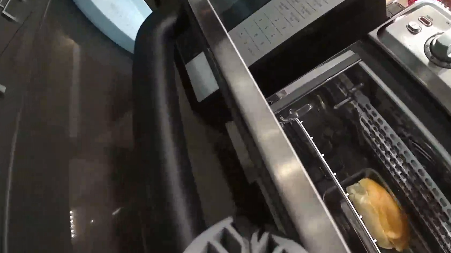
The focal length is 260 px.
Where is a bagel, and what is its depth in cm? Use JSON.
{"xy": [380, 223], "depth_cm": 26.8}
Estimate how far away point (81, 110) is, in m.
0.17
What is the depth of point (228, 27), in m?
0.39
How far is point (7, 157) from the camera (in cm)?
11.3
